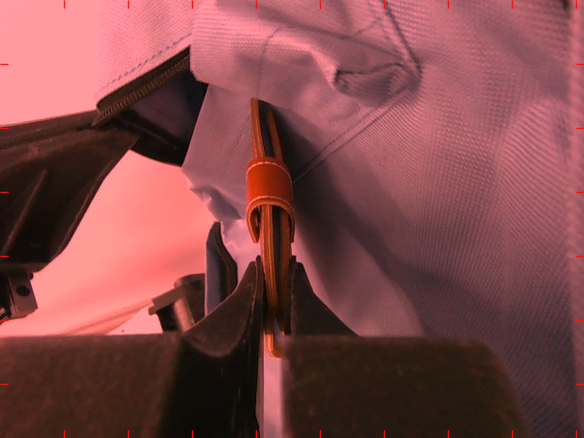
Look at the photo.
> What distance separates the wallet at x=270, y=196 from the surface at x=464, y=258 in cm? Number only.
6.6
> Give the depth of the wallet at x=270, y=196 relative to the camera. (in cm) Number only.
12.7
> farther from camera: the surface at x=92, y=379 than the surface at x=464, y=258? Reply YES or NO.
NO
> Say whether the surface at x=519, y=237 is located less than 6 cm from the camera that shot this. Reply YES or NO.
NO
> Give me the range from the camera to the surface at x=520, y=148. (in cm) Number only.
7.4
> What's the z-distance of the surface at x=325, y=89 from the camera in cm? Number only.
10.8
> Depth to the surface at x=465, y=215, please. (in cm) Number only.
9.3
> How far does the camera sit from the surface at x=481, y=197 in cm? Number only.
8.8
